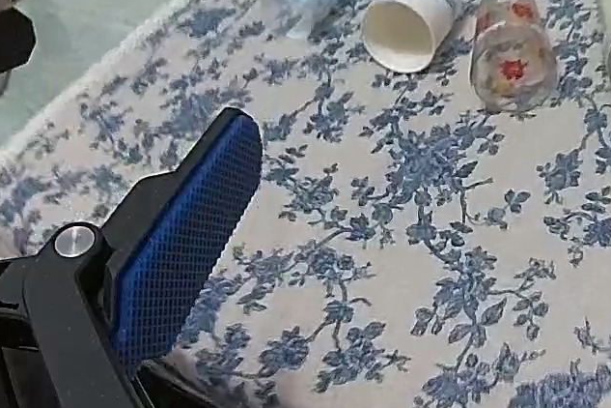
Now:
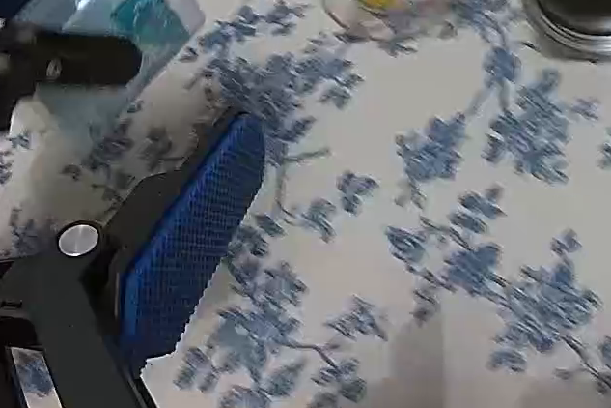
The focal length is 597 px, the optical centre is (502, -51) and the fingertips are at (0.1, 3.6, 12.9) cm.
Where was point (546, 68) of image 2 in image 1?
out of view
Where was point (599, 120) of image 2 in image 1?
out of view
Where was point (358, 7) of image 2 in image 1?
[489, 92]
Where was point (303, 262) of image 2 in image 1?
[490, 244]
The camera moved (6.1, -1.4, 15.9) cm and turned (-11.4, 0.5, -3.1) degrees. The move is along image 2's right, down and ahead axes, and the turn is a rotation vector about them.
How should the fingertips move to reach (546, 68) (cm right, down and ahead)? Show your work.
In image 1: out of view, so can't triangulate
Depth ≈ 28.2 cm
Right of the camera = (x - centre x) * depth / focal length = (546 - 502) * 28.2 / 597 = 2.1 cm
Down from the camera = (y - centre y) * depth / focal length = (68 - (-51)) * 28.2 / 597 = 5.6 cm
From the fingertips = (right, down, depth) - fingertips = (2.1, 5.6, 28.2) - (0.1, 3.6, 12.9) = (2.0, 2.0, 15.3) cm
Between the fingers? no
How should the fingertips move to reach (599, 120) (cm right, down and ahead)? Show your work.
In image 1: out of view, so can't triangulate
Depth ≈ 25.6 cm
Right of the camera ≈ 4.3 cm
Down from the camera ≈ 7.6 cm
From the fingertips = (right, down, depth) - fingertips = (4.3, 7.6, 25.6) - (0.1, 3.6, 12.9) = (4.2, 4.0, 12.7) cm
Between the fingers? no
